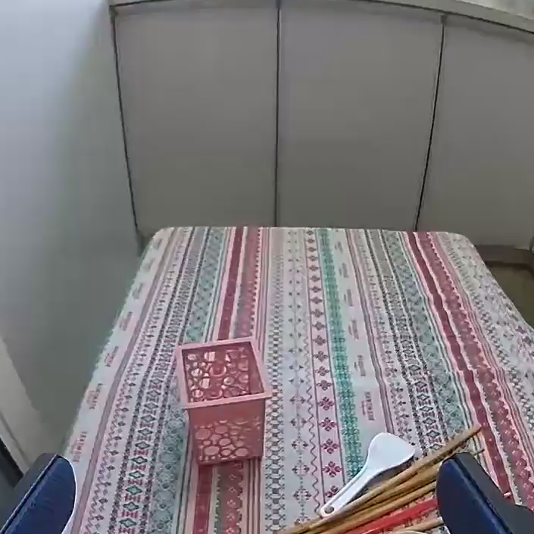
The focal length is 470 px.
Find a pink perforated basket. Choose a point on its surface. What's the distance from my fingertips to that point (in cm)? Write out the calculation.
Where the fingertips would meet: pixel (257, 449), depth ≈ 13.1 cm
Pink perforated basket: pixel (224, 382), depth ≈ 47.5 cm
Ahead = object depth - fingertip depth = 47.5 - 13.1 = 34.4 cm
Right of the fingertips ≈ -3.5 cm
Down from the fingertips ≈ 2.1 cm
Distance = √(ahead² + right² + down²) = √(34.4² + (-3.5)² + 2.1²) = 34.6 cm
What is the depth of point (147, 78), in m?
1.024
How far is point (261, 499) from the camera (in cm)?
42.5
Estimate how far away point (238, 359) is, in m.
0.458
